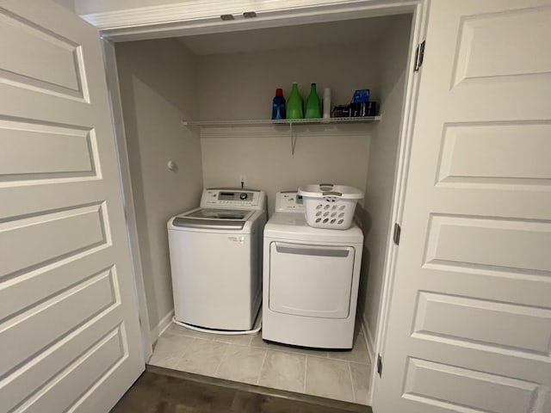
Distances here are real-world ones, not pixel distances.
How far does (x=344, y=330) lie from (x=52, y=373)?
5.13 ft

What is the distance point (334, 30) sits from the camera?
169 centimetres

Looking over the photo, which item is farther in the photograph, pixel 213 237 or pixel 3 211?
pixel 213 237

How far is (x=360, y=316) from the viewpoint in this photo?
1972 mm

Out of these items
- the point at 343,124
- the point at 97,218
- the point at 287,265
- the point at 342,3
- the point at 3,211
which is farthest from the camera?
the point at 343,124

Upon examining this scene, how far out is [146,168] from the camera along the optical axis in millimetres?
1549

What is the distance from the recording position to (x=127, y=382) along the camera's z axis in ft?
4.38

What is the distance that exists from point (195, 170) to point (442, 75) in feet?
6.31

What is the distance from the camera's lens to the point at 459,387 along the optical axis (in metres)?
1.04

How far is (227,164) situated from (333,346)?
5.93 ft

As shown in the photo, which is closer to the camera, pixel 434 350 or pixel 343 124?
pixel 434 350

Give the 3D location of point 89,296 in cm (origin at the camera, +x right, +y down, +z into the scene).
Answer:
(-89, 43, 106)

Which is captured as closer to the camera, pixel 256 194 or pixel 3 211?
pixel 3 211

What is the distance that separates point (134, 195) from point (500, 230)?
74.9 inches

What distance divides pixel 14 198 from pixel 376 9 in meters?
1.56

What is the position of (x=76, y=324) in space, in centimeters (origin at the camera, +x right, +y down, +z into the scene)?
(-91, 54, 101)

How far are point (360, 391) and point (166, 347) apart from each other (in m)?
1.37

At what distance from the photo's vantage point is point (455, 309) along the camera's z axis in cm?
97

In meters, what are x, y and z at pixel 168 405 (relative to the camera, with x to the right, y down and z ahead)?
(-0.62, 1.15, 1.28)

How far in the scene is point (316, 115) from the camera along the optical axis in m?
1.85

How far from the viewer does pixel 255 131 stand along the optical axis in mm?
2107

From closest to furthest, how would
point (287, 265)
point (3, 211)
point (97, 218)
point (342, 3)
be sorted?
point (3, 211)
point (342, 3)
point (97, 218)
point (287, 265)

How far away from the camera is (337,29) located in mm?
1674
